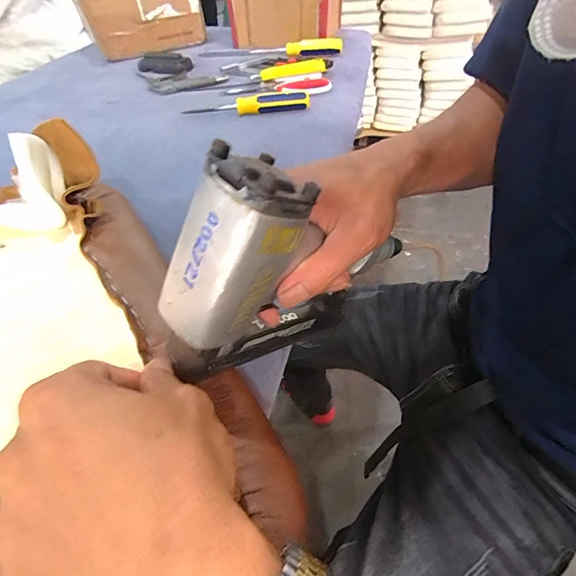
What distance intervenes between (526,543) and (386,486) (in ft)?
0.457

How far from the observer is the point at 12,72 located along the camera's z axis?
1278 mm

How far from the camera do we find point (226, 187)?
0.149 m

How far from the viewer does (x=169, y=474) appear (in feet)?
0.380

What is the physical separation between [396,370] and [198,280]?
0.415 m

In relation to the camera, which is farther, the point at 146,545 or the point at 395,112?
the point at 395,112

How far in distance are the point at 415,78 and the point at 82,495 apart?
2060 mm

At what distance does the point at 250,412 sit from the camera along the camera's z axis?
0.691 ft

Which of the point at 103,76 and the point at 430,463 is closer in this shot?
the point at 430,463

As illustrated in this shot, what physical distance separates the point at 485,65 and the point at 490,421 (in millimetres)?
343

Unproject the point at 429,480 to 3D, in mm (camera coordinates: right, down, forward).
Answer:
(159, 216, 413)

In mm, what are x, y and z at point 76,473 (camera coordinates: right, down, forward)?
(-68, 59, 118)

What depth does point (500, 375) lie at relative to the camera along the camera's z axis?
399 millimetres

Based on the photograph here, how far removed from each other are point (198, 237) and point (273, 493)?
0.425 ft

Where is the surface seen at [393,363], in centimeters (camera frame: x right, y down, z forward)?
(15.1, 10.8, 52.4)

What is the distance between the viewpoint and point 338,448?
966mm

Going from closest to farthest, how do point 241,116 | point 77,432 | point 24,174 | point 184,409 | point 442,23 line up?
point 77,432 < point 184,409 < point 24,174 < point 241,116 < point 442,23

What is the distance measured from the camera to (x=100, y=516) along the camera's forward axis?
109 mm

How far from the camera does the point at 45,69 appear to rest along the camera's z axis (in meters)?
0.797

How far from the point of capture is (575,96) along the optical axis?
21.0 cm

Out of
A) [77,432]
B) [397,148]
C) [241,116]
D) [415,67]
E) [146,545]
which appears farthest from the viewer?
[415,67]

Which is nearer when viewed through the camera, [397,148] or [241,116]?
[397,148]

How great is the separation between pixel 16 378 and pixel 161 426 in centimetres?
14.0
